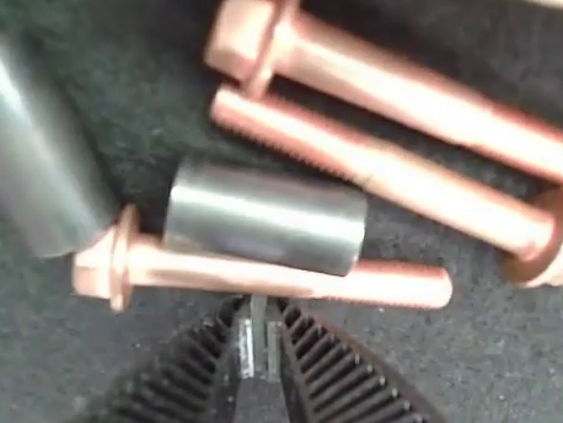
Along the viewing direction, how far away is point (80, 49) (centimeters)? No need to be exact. 11 cm
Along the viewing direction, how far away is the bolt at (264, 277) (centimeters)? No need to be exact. 12 cm
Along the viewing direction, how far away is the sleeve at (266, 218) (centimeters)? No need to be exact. 11 cm
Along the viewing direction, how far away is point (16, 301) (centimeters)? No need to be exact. 14 cm
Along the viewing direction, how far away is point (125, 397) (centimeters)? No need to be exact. 9 cm
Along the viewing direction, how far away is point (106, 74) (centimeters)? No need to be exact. 11 cm
